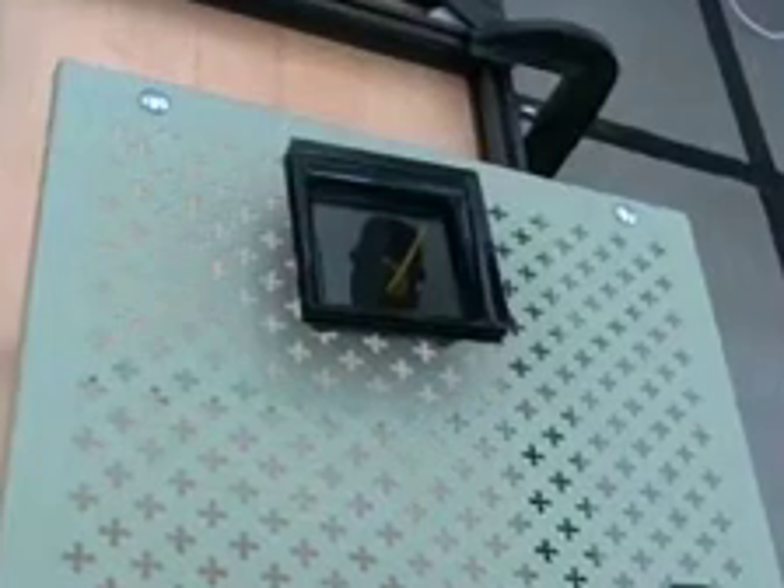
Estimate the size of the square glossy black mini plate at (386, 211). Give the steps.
True size ≈ 6.1 cm
Edge pixels: (296, 232), (491, 250)
Apparent size = √((491 - 296)² + (250 - 232)²) = 196 px
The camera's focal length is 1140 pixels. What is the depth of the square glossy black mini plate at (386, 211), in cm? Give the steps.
Depth = focal length · true size / apparent size = 1140 · 6.1 / 196 = 35.5 cm
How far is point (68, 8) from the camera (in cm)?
57.1
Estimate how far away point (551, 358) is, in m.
0.367
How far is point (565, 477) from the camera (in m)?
0.344
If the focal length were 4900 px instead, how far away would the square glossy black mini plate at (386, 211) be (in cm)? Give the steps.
Depth = focal length · true size / apparent size = 4900 · 6.1 / 196 = 152.5 cm
